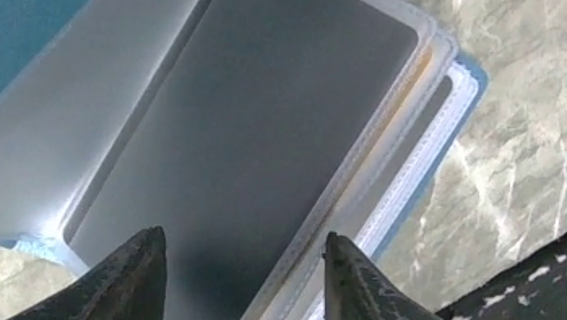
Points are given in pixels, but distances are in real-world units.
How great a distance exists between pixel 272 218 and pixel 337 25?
0.046m

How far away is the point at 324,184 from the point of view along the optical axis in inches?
6.06

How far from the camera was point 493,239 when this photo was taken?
0.248 meters

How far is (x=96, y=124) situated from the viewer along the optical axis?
174 millimetres

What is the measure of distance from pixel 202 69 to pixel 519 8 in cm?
10.4

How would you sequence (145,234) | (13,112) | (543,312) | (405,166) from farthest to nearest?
1. (543,312)
2. (405,166)
3. (13,112)
4. (145,234)

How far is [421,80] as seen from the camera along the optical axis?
5.97 inches

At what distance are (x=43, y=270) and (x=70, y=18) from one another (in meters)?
0.067

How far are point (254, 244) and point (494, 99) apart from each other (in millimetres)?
105

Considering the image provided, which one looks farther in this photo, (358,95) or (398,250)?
(398,250)

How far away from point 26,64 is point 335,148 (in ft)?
0.238

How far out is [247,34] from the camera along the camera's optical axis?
6.55 inches

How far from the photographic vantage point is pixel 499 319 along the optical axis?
10.43 inches

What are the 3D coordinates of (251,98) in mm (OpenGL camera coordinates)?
(-8, 14, -165)

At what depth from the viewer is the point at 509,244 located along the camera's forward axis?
25.3cm

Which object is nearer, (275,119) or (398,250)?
(275,119)

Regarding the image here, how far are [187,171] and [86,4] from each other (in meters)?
0.045

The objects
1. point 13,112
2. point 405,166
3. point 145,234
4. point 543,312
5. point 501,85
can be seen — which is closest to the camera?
point 145,234

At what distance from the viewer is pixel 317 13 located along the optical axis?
160 mm

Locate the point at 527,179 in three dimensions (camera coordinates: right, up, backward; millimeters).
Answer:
(84, -7, -244)

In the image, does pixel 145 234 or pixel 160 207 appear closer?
pixel 145 234

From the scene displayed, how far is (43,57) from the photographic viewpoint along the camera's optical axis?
15.8 centimetres

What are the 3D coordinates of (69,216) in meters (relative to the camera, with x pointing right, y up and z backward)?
(-0.056, -0.015, -0.182)
